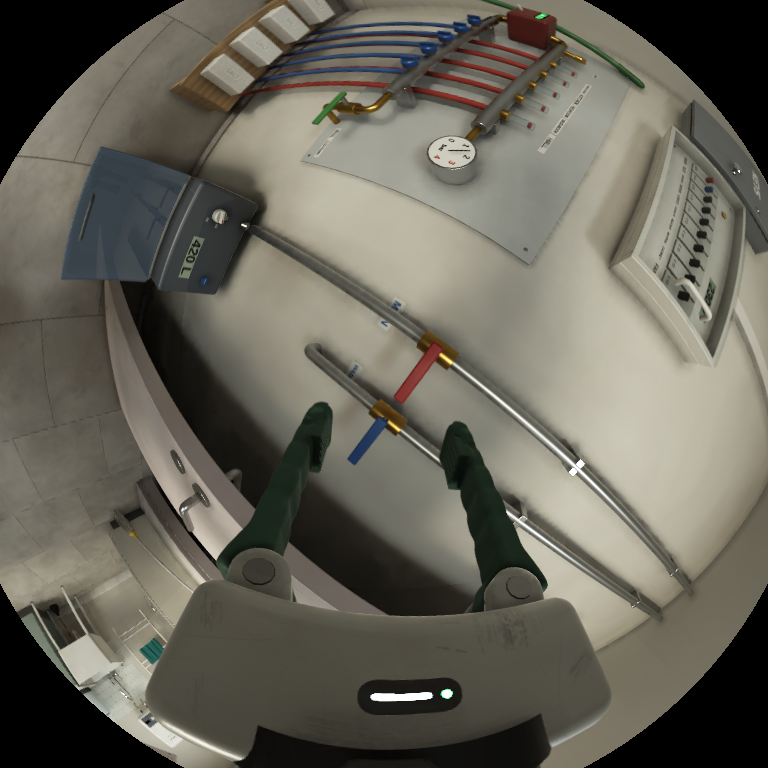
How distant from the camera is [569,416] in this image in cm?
37.1

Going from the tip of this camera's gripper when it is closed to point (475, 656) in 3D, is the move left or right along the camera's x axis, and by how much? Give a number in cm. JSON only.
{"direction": "right", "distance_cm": 1.6}

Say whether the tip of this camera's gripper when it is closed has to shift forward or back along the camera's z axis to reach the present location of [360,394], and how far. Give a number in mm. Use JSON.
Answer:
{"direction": "forward", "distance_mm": 266}

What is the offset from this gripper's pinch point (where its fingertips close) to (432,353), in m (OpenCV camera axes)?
(0.064, -0.077, 0.179)

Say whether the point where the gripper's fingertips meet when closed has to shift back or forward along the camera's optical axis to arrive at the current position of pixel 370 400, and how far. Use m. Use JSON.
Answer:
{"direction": "forward", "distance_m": 0.263}

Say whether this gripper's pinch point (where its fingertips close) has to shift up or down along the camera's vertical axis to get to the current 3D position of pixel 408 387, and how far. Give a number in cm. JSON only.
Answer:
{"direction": "up", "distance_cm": 3.0}

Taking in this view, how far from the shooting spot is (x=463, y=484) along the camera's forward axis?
0.13 m

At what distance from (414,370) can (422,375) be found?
1.3 centimetres

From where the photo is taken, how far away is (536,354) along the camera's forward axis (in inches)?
14.90

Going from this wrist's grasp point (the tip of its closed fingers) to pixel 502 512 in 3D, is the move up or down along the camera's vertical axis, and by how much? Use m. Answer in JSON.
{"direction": "down", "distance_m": 0.021}

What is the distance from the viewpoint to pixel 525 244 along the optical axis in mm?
348

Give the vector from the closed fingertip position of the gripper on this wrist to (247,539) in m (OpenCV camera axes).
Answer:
(-0.046, 0.014, -0.110)

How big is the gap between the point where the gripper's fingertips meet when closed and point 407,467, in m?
0.34

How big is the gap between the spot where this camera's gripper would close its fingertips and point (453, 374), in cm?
28.7

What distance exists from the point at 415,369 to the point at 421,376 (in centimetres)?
1.3

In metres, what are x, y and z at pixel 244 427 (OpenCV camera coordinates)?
(-0.375, 0.117, 0.627)

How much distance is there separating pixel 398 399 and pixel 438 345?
97 mm

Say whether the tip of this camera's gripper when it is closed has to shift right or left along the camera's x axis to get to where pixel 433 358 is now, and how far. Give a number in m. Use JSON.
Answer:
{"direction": "right", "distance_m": 0.065}

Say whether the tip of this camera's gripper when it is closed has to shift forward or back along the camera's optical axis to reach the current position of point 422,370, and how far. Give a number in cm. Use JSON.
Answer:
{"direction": "forward", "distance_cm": 18.8}

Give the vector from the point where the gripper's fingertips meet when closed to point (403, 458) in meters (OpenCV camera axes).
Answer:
(0.035, 0.108, 0.312)
